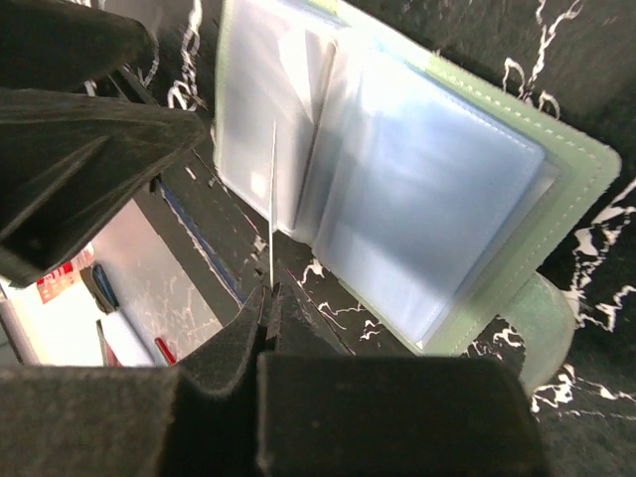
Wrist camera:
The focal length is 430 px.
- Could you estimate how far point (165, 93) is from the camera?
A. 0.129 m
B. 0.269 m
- B.
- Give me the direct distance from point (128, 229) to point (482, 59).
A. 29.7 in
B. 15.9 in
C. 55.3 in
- B.
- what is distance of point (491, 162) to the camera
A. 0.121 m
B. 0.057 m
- A.
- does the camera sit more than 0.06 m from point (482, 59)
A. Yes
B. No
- A.
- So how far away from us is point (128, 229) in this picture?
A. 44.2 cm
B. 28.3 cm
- A.
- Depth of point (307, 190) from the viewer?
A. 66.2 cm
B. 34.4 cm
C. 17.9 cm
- C.
